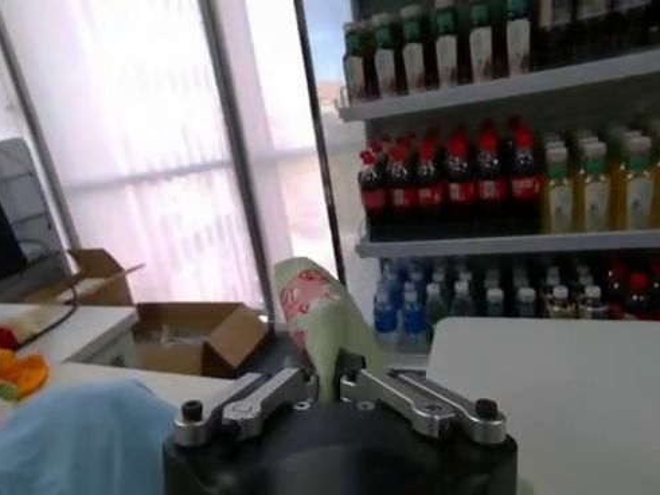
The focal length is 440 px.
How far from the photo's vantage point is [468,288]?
3.872 ft

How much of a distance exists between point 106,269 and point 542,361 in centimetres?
226.3

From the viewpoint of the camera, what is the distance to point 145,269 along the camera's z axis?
2370 millimetres

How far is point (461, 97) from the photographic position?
106.1 cm

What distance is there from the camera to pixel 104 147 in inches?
86.34

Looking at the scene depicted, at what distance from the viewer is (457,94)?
3.475ft

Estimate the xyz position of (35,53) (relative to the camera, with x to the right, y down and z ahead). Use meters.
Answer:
(-1.483, -0.978, 2.126)

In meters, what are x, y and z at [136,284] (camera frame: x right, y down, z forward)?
(-1.097, 0.209, 2.429)

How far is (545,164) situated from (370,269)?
0.705 meters

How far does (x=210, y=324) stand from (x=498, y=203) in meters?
1.629

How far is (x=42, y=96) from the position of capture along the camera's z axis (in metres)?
2.196

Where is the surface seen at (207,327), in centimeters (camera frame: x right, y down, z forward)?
(-63.8, 41.6, 225.9)

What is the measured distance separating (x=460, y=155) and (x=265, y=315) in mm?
1447

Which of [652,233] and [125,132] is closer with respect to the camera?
[652,233]

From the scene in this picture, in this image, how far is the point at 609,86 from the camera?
3.974ft

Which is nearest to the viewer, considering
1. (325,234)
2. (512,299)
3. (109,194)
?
(512,299)

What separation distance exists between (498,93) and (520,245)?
1.160 feet

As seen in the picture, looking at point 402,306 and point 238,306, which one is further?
point 238,306

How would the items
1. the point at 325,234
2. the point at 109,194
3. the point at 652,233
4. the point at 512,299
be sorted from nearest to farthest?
the point at 652,233 → the point at 512,299 → the point at 325,234 → the point at 109,194

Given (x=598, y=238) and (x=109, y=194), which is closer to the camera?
(x=598, y=238)

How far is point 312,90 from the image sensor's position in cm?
104.1

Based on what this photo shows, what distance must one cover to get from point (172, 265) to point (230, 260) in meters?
0.360

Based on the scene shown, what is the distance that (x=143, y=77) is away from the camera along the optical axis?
201.1 centimetres
